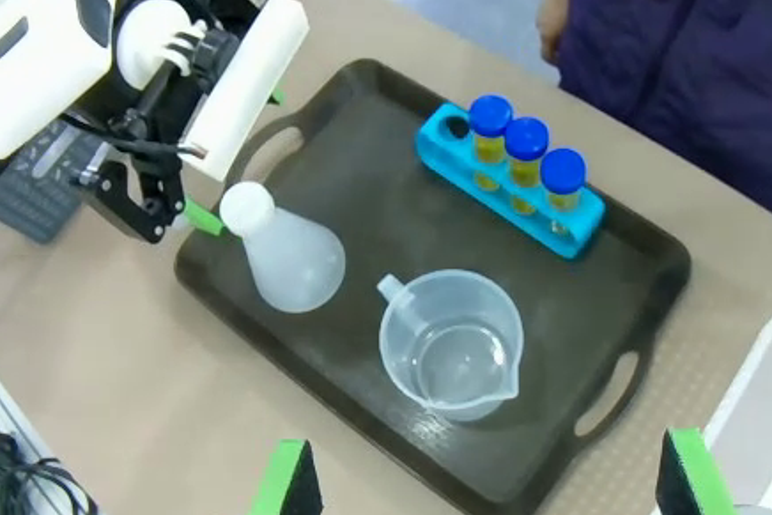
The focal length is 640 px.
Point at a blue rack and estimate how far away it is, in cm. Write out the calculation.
Location: (445, 149)
Edges: (426, 123), (592, 234)
Size in pixels = √((592 - 426)² + (234 - 123)²) = 200 px
True size ≈ 17.1 cm
Depth = focal length × true size / size in pixels = 640 × 17.1 / 200 = 54.7 cm
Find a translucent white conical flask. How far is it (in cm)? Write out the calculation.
Location: (294, 255)
Edges: (248, 260), (318, 225)
Size in pixels = √((318 - 248)² + (260 - 225)²) = 78 px
True size ≈ 6.2 cm
Depth = focal length × true size / size in pixels = 640 × 6.2 / 78 = 50.9 cm
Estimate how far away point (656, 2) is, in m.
0.534
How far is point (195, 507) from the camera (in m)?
0.498
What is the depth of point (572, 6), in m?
0.634
